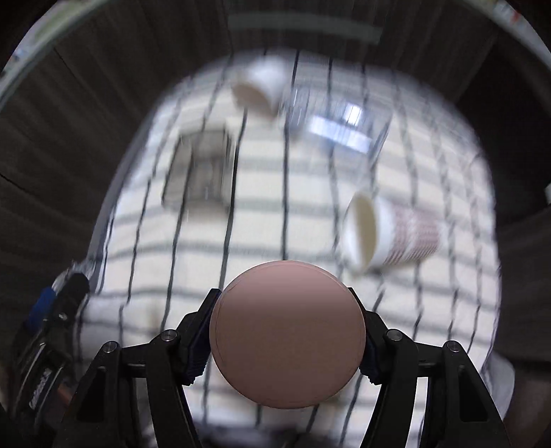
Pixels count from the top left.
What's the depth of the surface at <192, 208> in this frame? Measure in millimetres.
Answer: Approximately 249 mm.
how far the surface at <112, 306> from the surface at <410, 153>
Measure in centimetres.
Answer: About 46.1 cm, straight-line.
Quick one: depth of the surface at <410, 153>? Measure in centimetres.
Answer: Maybe 26.7 cm.
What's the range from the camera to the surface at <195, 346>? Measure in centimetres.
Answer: About 7.5 cm.
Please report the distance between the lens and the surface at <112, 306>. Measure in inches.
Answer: Somewhere near 8.0 in.
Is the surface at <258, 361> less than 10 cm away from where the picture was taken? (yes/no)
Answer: Yes
